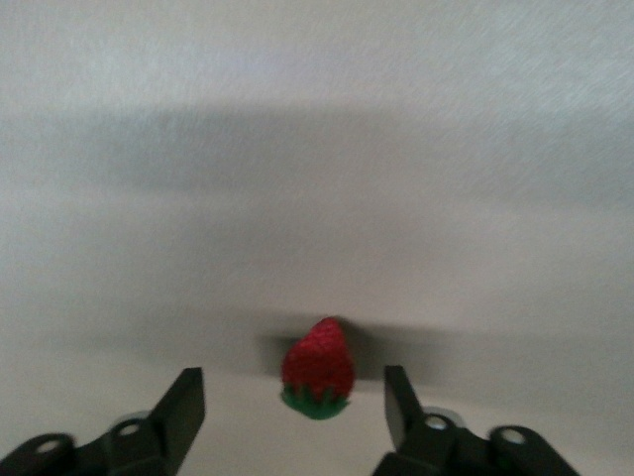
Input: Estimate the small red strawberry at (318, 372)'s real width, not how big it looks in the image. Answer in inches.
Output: 1.1in
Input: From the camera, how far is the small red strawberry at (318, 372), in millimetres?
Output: 153mm
